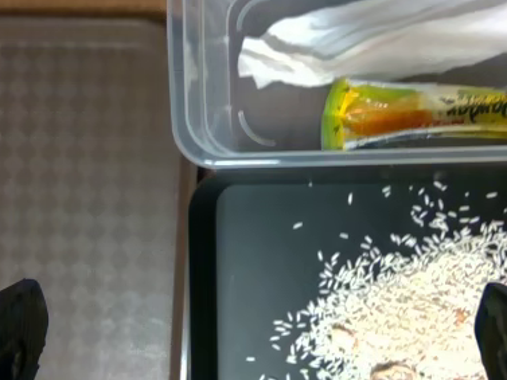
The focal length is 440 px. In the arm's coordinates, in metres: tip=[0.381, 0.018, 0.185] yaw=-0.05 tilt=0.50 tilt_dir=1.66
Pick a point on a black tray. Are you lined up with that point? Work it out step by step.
Black tray: at (254, 265)
Spot straight below the gripper: (277, 232)
Error right in the picture ≈ -0.015 m
Error up in the picture ≈ -0.021 m
Picture right, in the arm's axes = (cos(yaw), sin(yaw)) = (cos(-0.05), sin(-0.05)) = (0.999, -0.050)
Picture up, in the arm's axes = (-sin(yaw), cos(yaw)) = (0.050, 0.999)
Move = error right × picture right + error up × picture up = -0.015 × (0.999, -0.050) + (-0.021) × (0.050, 0.999) = (-0.016, -0.020) m
Goal = tip + move = (0.381, 0.018) + (-0.016, -0.020) = (0.365, -0.002) m
Length of the move = √((-0.016)² + (-0.020)²) = 0.026 m
Lined up (within 0.02 m)? 0.026 ≥ 0.02, so no
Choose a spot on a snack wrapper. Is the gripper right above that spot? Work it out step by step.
Snack wrapper: at (381, 113)
Spot straight below the gripper: (277, 232)
Error right in the picture ≈ 0.062 m
Error up in the picture ≈ 0.075 m
Picture right, in the arm's axes = (cos(yaw), sin(yaw)) = (cos(-0.05), sin(-0.05)) = (0.999, -0.050)
Picture up, in the arm's axes = (-sin(yaw), cos(yaw)) = (0.050, 0.999)
Move = error right × picture right + error up × picture up = 0.062 × (0.999, -0.050) + 0.075 × (0.050, 0.999) = (0.066, 0.072) m
Goal = tip + move = (0.381, 0.018) + (0.066, 0.072) = (0.447, 0.090) m
Length of the move = √(0.066² + 0.072²) = 0.098 m
Lined up (within 0.02 m)? 0.098 ≥ 0.02, so no
